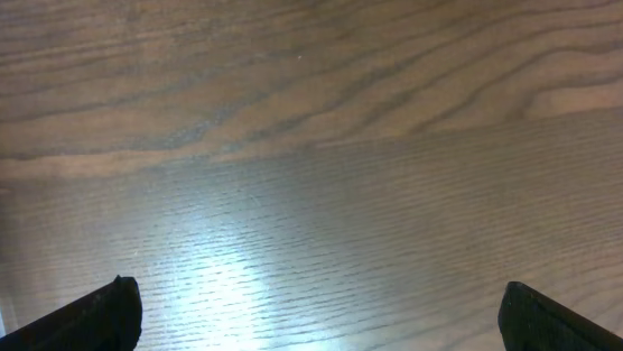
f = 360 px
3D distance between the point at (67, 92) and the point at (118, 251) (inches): 4.5
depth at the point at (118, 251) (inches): 10.4
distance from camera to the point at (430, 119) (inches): 9.7
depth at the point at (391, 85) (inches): 9.5
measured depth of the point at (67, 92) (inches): 9.5
